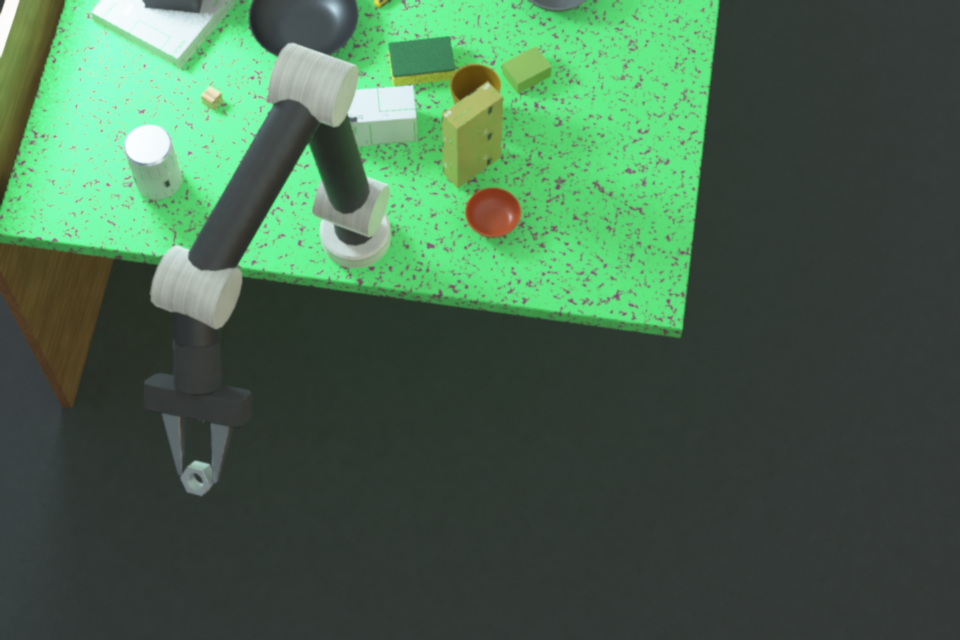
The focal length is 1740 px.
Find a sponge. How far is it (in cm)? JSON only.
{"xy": [421, 60], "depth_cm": 280.6}
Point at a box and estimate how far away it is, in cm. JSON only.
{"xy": [384, 116], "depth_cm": 271.2}
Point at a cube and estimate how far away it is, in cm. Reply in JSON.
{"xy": [211, 98], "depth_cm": 277.9}
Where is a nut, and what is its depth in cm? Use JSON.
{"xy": [193, 483], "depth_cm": 235.0}
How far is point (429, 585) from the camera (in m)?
3.152
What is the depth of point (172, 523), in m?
3.200
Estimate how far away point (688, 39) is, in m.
2.866
